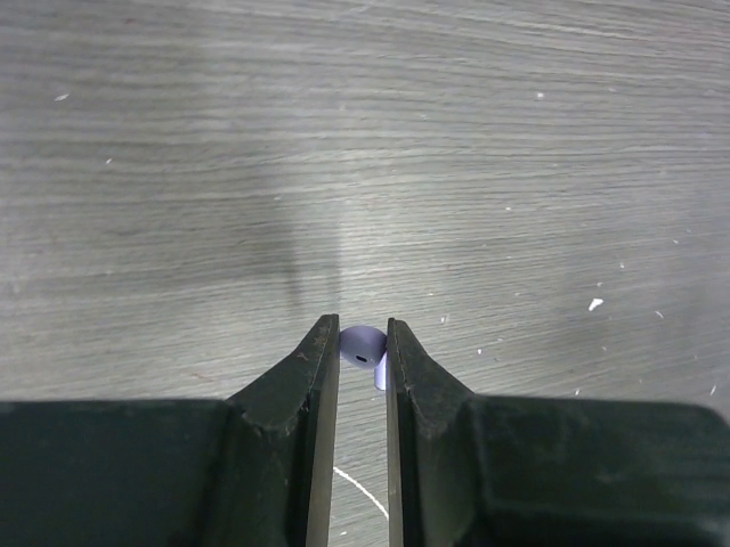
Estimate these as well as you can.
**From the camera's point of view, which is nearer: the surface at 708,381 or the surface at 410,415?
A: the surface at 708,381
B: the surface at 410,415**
B

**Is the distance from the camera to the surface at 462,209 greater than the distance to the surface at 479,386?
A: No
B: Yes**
A

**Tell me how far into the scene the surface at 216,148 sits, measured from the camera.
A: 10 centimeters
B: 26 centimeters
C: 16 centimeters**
C

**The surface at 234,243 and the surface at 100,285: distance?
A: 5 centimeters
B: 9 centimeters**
A

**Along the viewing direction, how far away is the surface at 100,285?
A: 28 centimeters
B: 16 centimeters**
B

